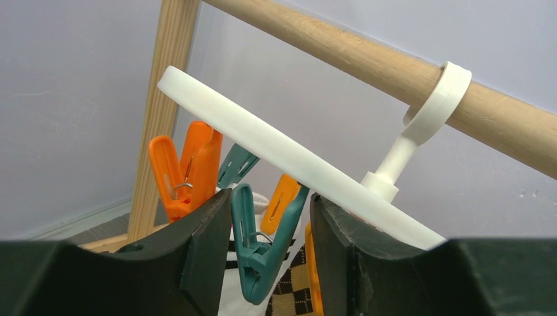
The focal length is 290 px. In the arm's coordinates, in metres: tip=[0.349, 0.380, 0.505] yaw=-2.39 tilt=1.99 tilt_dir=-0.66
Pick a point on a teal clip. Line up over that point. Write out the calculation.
Teal clip: at (260, 255)
Where the gripper would land: (255, 231)
Error right in the image ≈ 0.005 m
Error up in the image ≈ -0.010 m
Image right, in the arm's axes = (cos(yaw), sin(yaw)) = (cos(-2.39), sin(-2.39)) = (-0.731, -0.683)
Image up, in the arm's axes = (-sin(yaw), cos(yaw)) = (0.683, -0.731)
Move = error right · image right + error up · image up = 0.005 · (-0.731, -0.683) + (-0.010) · (0.683, -0.731) = (-0.010, 0.004) m
Goal = tip + move = (0.349, 0.380) + (-0.010, 0.004) = (0.339, 0.384) m
Distance to move = √((-0.010)² + 0.004²) = 0.011 m
Lined up already (within 0.02 m)? 0.011 < 0.02, so yes
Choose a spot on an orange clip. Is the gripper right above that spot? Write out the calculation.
Orange clip: at (184, 178)
Where the gripper would land: (255, 231)
Error right in the image ≈ -0.044 m
Error up in the image ≈ 0.004 m
Image right, in the arm's axes = (cos(yaw), sin(yaw)) = (cos(-2.39), sin(-2.39)) = (-0.731, -0.683)
Image up, in the arm's axes = (-sin(yaw), cos(yaw)) = (0.683, -0.731)
Move = error right · image right + error up · image up = -0.044 · (-0.731, -0.683) + 0.004 · (0.683, -0.731) = (0.035, 0.027) m
Goal = tip + move = (0.349, 0.380) + (0.035, 0.027) = (0.384, 0.407) m
Distance to move = √(0.035² + 0.027²) = 0.044 m
Lined up (within 0.02 m)? 0.044 ≥ 0.02, so no
